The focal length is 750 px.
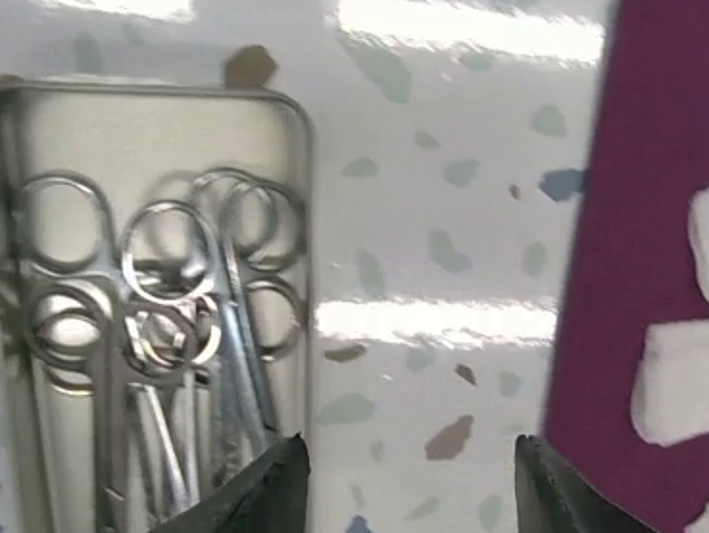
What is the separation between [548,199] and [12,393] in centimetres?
18.7

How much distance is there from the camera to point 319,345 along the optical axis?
0.260 meters

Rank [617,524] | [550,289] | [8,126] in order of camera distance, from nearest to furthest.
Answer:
1. [617,524]
2. [8,126]
3. [550,289]

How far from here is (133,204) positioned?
0.241 m

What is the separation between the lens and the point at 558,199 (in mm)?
255

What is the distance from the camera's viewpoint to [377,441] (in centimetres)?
27.2

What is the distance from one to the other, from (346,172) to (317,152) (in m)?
0.011

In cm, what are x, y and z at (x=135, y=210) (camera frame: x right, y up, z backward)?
(-6.6, 1.7, -24.2)

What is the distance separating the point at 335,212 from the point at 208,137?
4.5cm

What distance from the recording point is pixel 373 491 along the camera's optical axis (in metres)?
0.277

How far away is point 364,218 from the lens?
250 millimetres

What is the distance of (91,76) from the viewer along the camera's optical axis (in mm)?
231

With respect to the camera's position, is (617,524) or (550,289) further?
(550,289)

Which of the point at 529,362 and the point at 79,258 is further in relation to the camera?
the point at 529,362

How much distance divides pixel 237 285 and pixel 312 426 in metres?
0.057

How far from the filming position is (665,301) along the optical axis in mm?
267

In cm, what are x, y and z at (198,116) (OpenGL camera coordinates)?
(-4.6, 4.5, -23.7)

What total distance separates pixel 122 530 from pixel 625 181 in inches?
8.41

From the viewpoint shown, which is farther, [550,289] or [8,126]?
[550,289]

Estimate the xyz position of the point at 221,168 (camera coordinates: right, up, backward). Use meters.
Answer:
(-0.040, 0.030, -0.239)

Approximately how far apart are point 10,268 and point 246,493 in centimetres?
16.1

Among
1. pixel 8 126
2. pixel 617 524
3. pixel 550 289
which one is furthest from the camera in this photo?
pixel 550 289

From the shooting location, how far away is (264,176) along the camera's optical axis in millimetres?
243
